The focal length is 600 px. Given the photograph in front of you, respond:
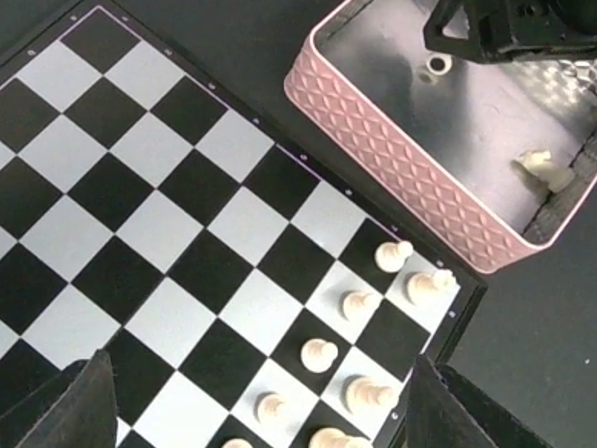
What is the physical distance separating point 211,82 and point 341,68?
89 millimetres

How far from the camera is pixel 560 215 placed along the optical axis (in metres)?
0.34

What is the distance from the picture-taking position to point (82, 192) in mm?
292

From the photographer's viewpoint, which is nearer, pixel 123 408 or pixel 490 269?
pixel 123 408

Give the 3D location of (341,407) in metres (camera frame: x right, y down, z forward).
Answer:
(0.020, 0.088, 0.298)

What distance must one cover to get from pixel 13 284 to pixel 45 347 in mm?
33

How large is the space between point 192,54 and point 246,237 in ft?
0.39

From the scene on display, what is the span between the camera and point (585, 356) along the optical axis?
365 millimetres

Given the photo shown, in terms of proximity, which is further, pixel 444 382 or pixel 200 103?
pixel 200 103

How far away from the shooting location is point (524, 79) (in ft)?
1.35

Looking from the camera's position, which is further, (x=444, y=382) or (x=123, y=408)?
(x=123, y=408)

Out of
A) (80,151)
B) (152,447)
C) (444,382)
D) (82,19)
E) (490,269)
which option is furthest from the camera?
(490,269)

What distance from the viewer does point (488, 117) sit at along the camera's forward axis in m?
0.39

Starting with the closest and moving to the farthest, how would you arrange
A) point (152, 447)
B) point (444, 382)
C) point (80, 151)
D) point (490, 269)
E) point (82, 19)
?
point (444, 382) < point (152, 447) < point (80, 151) < point (82, 19) < point (490, 269)

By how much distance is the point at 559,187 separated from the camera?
1.236 feet

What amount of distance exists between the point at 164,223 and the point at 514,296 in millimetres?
208

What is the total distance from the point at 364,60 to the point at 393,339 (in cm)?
17.5

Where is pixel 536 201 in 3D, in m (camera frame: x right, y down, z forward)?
(0.148, -0.014, 0.384)

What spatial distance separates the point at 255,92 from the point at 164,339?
0.506 ft

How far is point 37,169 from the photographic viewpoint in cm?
28.9

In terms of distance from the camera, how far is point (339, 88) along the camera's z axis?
0.32m

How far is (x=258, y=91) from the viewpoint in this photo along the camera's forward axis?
35.4cm

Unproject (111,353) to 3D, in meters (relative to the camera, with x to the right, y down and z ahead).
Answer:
(-0.086, 0.059, 0.274)
